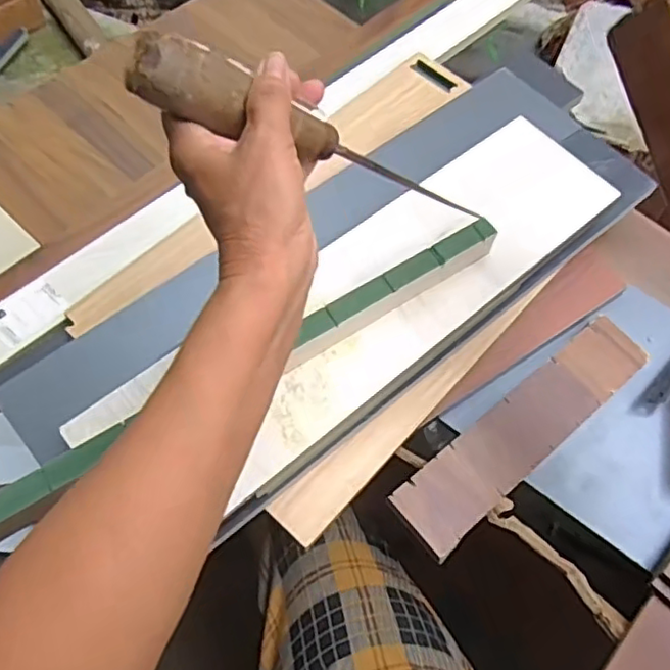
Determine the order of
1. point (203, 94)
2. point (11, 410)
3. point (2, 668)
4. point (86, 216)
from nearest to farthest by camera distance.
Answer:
point (2, 668) → point (203, 94) → point (11, 410) → point (86, 216)

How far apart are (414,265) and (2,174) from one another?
0.418 metres

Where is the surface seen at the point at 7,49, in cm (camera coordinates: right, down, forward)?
(-70.8, -61.7, 141.4)

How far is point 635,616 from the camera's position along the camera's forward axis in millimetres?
482

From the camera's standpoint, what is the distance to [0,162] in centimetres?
63.3

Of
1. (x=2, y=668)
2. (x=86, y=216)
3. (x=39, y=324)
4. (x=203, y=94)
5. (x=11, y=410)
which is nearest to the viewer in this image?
(x=2, y=668)

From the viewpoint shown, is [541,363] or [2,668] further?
[541,363]

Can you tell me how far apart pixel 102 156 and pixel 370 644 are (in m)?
0.512

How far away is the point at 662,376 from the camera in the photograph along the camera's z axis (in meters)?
0.573

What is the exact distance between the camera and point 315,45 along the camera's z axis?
0.732 metres

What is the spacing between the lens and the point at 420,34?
72.0 cm

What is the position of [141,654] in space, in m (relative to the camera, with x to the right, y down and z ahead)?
(-0.079, 0.130, 0.267)

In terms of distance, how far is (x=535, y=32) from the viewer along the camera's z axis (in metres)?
1.559

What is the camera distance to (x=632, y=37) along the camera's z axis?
0.337 meters

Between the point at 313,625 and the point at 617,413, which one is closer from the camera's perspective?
the point at 313,625

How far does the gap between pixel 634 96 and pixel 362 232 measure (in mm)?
238

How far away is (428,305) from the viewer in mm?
505

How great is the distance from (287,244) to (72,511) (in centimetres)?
14.6

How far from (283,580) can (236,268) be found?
0.341 metres

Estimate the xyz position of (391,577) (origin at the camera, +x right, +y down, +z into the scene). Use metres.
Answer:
(0.046, 0.199, 0.536)

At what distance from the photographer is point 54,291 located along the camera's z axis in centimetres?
55.4

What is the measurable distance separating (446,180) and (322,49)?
0.900 feet

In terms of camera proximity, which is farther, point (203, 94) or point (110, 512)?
point (203, 94)
